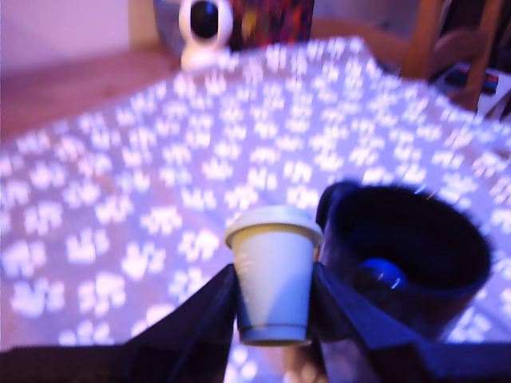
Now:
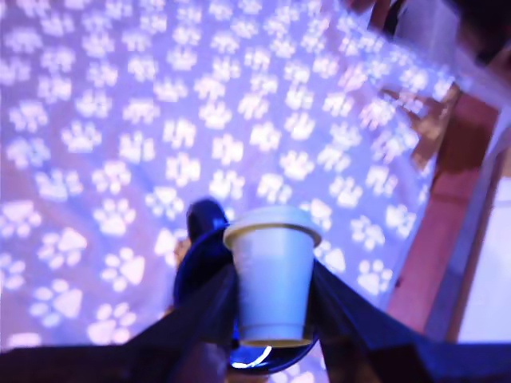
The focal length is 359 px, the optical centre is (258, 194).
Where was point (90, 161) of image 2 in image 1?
[223, 186]
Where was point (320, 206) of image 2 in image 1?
hidden
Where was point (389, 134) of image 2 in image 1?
[508, 179]
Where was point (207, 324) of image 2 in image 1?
on the gripper
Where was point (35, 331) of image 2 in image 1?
[170, 306]
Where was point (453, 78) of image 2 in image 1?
out of view
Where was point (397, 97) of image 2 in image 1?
[507, 158]
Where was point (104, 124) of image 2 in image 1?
[234, 163]
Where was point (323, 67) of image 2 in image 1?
[426, 134]
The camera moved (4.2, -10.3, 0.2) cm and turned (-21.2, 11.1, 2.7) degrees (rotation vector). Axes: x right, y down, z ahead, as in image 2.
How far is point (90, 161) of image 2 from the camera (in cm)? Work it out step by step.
Match in image 1: (223, 186)
Lens distortion: small
Corrected for the turn = (223, 186) rotated by (21.2, -11.1, -2.7) degrees = (140, 45)
Shift in y = 45 − 161 = -116 px
Pixels from centre = 45 − 194 = -149 px
Depth = (focal length × move down − pixels from centre × move ahead) ÷ shift = (359 × (-10.3) − (-149) × 0.2) ÷ (-116) = (-3697.7 − (-29.8)) ÷ (-116) = -3667.9 ÷ (-116) = 31.6 cm
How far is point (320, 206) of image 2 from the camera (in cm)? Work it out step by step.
Match in image 1: hidden, so can't triangulate
Depth ≈ 33.4 cm
